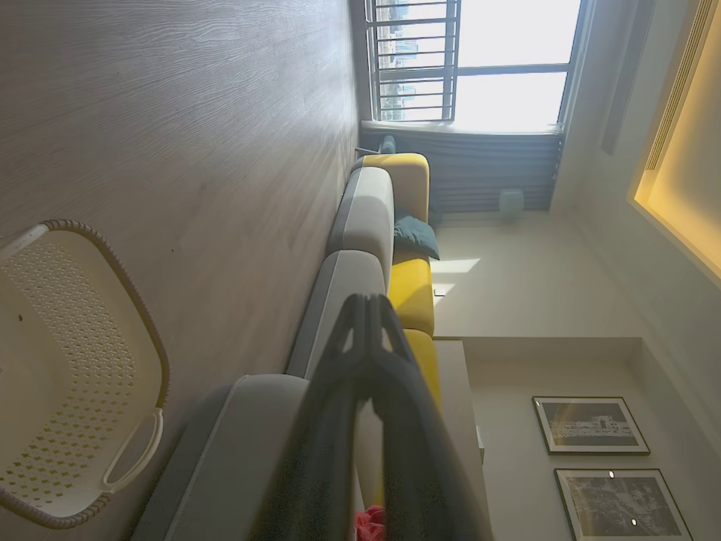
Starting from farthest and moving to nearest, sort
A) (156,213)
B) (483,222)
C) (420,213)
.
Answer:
1. (483,222)
2. (420,213)
3. (156,213)

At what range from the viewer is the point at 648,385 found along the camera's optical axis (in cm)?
218.2

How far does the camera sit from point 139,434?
1.591ft

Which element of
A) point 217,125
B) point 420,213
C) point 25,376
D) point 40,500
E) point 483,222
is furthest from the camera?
point 483,222

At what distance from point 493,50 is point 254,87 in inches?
114.86

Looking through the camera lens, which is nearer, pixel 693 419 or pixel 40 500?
pixel 40 500

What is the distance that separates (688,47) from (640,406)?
250.9 cm

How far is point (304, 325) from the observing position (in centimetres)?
152.8

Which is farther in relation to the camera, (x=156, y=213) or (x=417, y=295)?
(x=417, y=295)

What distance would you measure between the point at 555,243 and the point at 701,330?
130.4 cm

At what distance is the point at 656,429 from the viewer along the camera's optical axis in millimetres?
1998

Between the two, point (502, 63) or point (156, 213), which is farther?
point (502, 63)

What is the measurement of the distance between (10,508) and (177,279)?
0.504 m

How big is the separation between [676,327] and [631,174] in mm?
1284

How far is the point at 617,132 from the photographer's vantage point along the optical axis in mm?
2985

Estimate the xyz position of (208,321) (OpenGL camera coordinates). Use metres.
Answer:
(-0.370, -0.124, -0.903)

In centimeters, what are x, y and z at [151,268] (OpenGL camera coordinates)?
(-40.1, 0.4, -71.1)

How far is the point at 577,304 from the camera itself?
8.359ft

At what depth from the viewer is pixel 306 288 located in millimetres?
1682

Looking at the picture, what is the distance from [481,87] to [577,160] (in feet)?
3.746

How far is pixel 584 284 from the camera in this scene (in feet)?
8.914

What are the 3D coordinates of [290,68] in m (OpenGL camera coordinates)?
(-0.290, 0.830, -1.470)

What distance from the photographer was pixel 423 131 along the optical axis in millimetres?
3255
